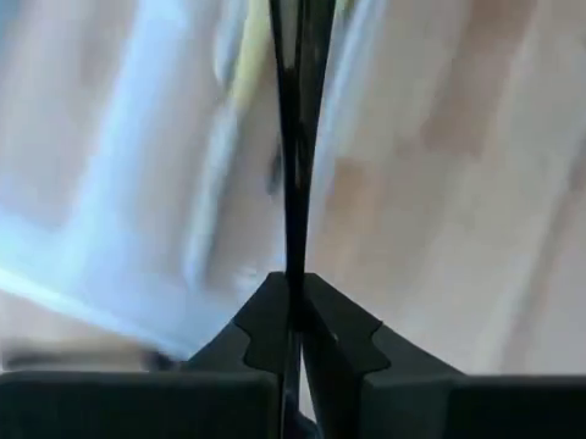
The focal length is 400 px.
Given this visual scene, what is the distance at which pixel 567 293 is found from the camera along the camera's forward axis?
217 mm

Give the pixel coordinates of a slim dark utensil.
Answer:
(292, 145)

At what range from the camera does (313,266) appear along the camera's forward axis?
0.749 feet

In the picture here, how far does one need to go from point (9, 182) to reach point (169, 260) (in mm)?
122

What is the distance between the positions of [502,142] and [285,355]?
0.202 metres

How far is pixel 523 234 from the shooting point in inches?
8.61

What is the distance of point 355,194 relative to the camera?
0.226 m

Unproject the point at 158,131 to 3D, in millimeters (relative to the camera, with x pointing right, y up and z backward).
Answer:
(-81, 53, -232)

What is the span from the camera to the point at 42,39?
9.41 inches

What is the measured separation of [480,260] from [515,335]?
0.144 ft

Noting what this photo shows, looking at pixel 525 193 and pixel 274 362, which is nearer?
pixel 274 362

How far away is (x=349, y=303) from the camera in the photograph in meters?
0.087

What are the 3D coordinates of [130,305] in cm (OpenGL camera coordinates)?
(-10.1, -5.3, -23.7)

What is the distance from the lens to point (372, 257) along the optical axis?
0.739ft

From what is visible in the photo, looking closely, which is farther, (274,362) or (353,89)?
(353,89)

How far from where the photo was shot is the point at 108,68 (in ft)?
0.776

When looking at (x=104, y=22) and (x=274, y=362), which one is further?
(x=104, y=22)

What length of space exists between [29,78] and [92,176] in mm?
77
